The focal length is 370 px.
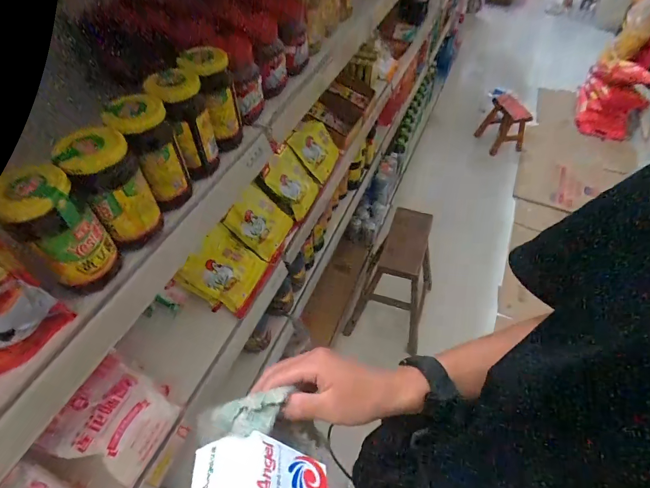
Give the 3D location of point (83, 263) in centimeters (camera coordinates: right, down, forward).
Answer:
(-23.8, 2.0, 36.5)

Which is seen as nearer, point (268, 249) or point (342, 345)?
point (268, 249)

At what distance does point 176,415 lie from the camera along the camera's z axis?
0.625 meters

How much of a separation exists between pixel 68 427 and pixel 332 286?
46.98 inches

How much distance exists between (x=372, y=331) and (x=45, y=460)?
142.4 cm

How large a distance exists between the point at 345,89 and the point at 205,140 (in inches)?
33.39

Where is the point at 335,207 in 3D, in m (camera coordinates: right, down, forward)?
(0.040, -0.142, 1.444)

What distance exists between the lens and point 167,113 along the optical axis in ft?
1.351

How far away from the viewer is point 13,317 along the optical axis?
328 millimetres

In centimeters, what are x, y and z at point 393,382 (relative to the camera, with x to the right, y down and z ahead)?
(6.5, 13.0, 34.9)

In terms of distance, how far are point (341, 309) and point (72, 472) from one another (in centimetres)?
127.2

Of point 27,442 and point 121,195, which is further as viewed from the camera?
point 27,442

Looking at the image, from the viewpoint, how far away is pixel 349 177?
1.418 metres

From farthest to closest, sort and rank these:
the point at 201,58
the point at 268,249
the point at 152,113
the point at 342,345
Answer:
the point at 342,345, the point at 268,249, the point at 201,58, the point at 152,113

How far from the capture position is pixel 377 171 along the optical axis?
174.9 centimetres

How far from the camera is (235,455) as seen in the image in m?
0.259

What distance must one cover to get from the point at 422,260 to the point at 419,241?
10.2 centimetres

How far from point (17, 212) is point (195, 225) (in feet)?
1.497

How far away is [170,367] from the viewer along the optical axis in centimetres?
75.7

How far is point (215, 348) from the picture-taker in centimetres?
77.3

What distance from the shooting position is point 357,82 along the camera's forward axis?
1.289 m

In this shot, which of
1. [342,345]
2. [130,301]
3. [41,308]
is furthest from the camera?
[342,345]

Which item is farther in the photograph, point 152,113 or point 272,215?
point 272,215
